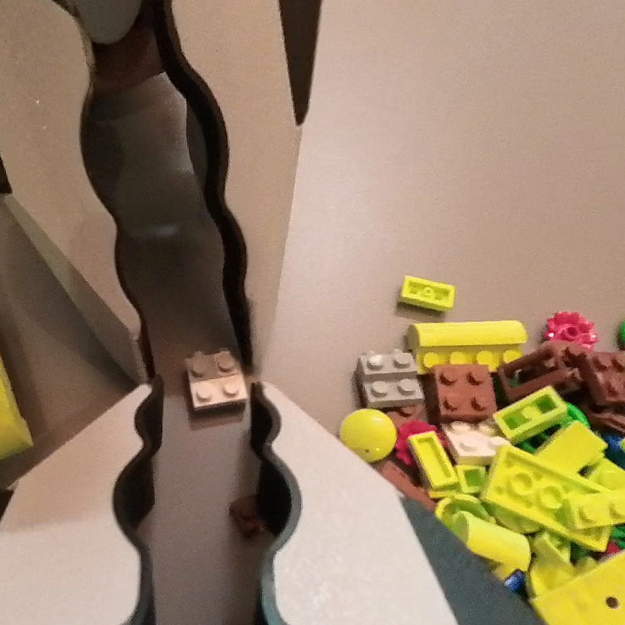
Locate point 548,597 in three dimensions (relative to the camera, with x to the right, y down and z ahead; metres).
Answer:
(0.058, 0.073, 0.135)

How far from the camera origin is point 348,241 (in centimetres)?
19.8

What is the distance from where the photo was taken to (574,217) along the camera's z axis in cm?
21.7

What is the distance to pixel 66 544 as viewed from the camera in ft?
0.232

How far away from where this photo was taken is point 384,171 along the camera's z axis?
21.6cm

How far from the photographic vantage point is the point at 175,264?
0.599ft

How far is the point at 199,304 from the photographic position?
17.6 centimetres

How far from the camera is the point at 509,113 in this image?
23.9cm

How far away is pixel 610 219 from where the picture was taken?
219mm

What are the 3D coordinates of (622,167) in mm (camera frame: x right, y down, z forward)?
(104, -45, 232)

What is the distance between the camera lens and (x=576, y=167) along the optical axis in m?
0.229
